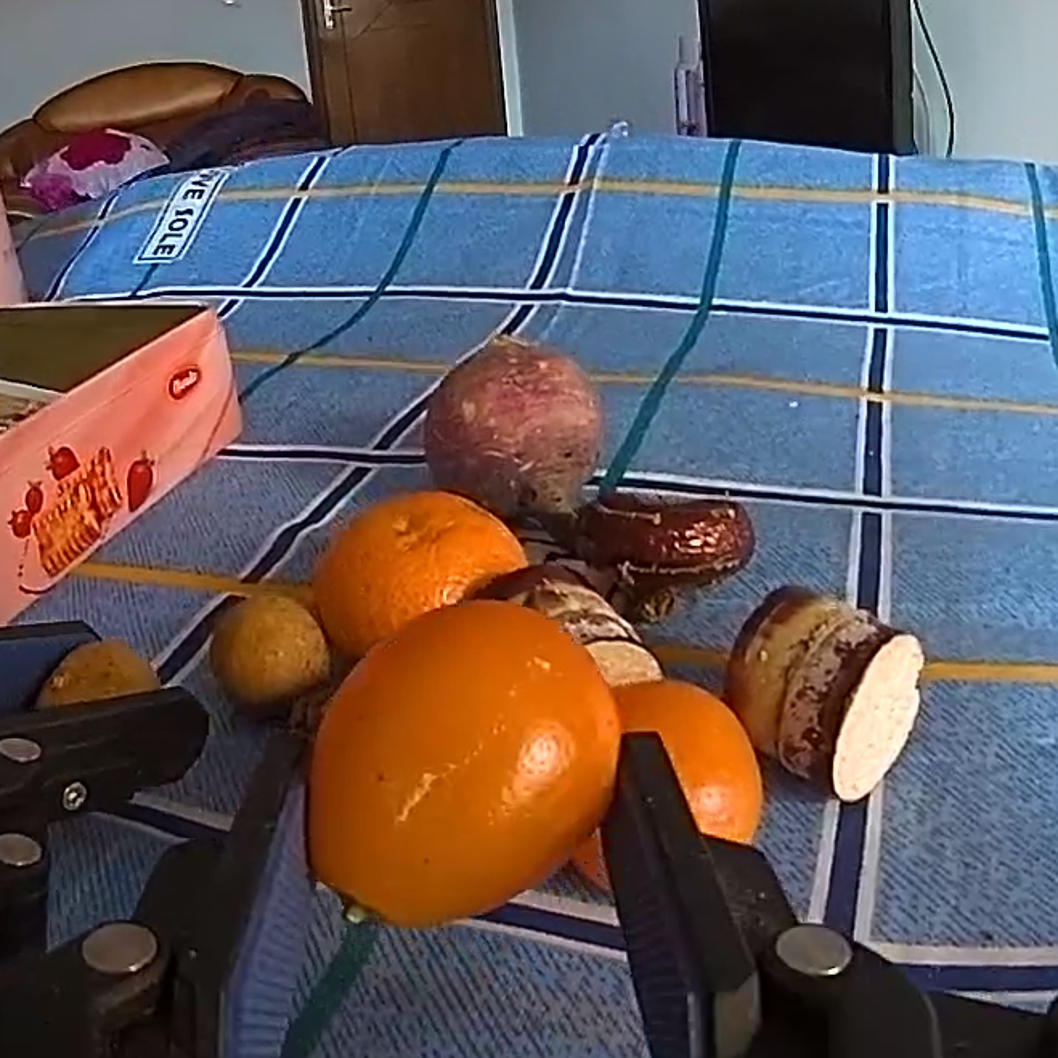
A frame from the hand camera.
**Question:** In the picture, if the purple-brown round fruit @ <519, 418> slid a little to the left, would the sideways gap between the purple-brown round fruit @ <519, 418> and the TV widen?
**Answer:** yes

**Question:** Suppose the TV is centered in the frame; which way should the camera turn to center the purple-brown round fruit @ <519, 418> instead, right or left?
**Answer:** left

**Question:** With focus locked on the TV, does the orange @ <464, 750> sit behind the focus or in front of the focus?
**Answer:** in front of the focus

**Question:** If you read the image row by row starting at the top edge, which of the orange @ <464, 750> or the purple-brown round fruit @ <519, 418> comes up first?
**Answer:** the purple-brown round fruit

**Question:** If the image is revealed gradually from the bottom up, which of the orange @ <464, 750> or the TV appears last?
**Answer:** the TV

